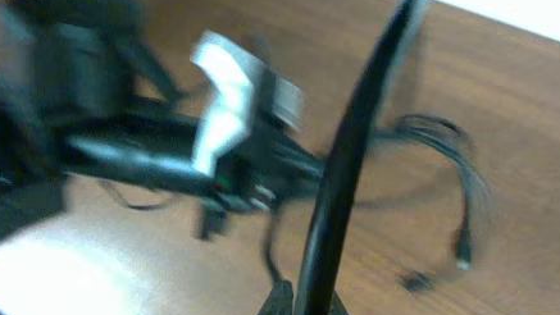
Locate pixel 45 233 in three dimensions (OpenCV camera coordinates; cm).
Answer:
(-35.6, 11.6, 65.8)

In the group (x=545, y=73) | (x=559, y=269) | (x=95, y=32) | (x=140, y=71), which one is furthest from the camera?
(x=545, y=73)

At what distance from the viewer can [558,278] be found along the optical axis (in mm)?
467

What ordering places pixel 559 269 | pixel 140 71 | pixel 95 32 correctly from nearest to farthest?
pixel 95 32, pixel 140 71, pixel 559 269

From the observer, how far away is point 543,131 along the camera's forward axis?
20.94 inches

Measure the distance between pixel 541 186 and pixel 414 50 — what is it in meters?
0.264

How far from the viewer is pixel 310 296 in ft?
0.253

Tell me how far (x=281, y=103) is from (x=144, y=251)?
0.445 metres

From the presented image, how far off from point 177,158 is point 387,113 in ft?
1.324

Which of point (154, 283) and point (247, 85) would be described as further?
point (154, 283)

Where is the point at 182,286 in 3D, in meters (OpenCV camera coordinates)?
(-0.131, 0.174, 0.575)

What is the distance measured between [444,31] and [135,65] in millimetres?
529

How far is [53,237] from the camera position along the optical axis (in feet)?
2.142

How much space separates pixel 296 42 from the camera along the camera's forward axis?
2.227 ft

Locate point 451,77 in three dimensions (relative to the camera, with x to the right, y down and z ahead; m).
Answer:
(0.252, -0.118, 0.591)

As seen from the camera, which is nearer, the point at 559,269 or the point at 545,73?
the point at 559,269

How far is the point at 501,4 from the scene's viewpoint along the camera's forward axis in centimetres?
58.2

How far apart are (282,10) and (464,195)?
0.424 m

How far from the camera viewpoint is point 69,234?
2.121 feet

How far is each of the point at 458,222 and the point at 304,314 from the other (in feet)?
1.632

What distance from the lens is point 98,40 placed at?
0.723ft

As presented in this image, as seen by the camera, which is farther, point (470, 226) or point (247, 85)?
point (470, 226)

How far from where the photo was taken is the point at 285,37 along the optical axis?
27.13 inches
